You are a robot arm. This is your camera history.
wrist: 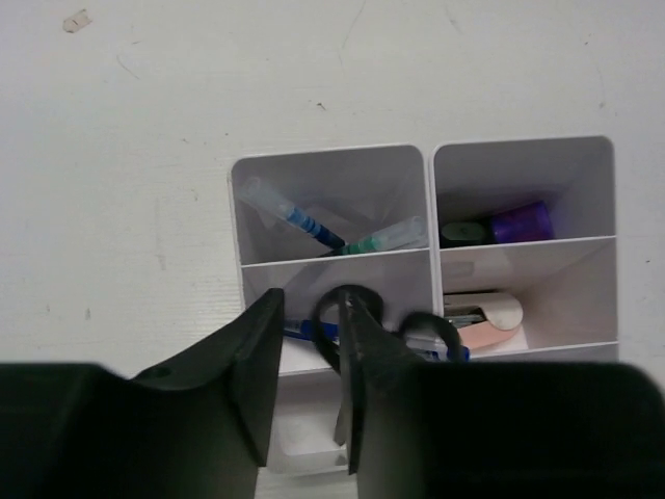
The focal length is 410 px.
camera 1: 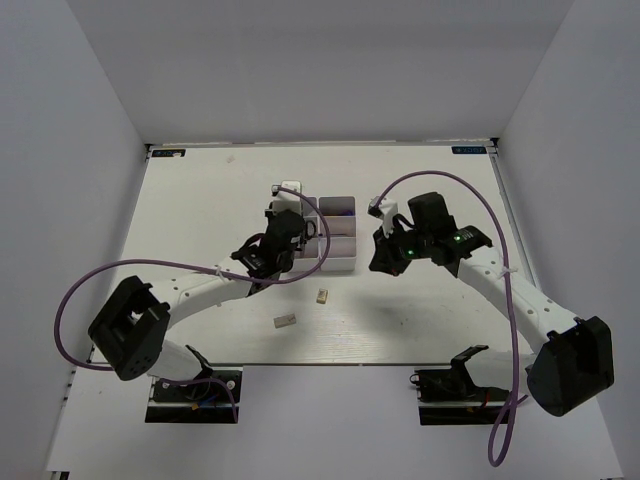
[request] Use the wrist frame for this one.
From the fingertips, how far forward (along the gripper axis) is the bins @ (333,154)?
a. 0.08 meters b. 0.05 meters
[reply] a. 0.08 meters
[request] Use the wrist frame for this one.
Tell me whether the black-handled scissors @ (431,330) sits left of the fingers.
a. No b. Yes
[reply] a. No
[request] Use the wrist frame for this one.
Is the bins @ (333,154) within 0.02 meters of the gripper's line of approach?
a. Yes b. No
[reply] a. Yes
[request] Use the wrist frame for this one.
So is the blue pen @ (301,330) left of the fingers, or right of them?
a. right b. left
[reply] b. left
